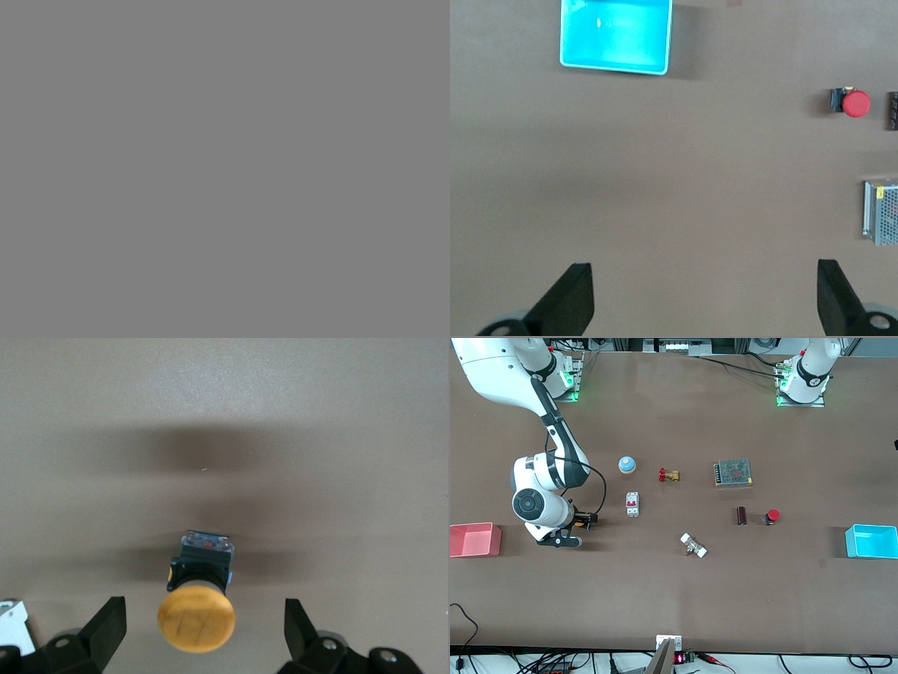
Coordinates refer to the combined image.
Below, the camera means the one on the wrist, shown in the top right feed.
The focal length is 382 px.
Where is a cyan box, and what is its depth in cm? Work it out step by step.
Position in the image: (615, 28)
Endpoints: (561, 24), (670, 34)
Apparent size = √((670 − 561)² + (34 − 24)²) = 109 px
Actual size ≈ 15.1 cm
Depth = focal length × actual size ÷ apparent size = 382 × 15.1 ÷ 109 = 52.9 cm
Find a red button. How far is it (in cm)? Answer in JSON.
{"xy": [851, 102], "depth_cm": 52.9}
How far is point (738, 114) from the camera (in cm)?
60.2
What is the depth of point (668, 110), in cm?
59.6
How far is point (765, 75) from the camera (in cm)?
59.4
